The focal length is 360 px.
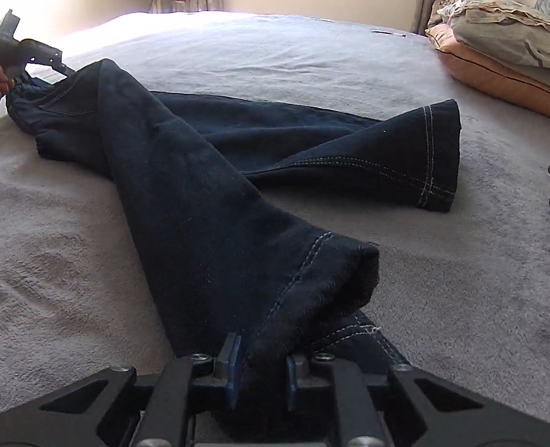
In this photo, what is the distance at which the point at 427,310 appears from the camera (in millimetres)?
220

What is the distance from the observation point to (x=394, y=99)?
53.8cm

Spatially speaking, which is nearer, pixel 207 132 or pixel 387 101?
pixel 207 132

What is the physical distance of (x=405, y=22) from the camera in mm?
2085

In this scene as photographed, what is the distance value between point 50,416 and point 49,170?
39.1 centimetres

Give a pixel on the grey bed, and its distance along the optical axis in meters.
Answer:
(22, 243), 0.265 meters

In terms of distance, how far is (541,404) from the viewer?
15.7cm

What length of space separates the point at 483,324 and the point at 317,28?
47.84 inches

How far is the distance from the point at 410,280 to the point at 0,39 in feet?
2.234

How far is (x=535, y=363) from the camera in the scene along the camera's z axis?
0.180 metres

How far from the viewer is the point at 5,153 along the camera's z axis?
1.365 ft

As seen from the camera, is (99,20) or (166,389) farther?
(99,20)

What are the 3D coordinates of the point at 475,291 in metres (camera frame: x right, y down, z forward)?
(0.147, 0.046, 0.230)

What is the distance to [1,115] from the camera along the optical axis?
1.805 feet

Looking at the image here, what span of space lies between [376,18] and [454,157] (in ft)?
7.760

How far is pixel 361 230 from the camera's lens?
0.280 m

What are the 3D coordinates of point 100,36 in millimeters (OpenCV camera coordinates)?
(-721, -813, 1257)

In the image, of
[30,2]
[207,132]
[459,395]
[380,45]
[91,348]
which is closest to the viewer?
[459,395]
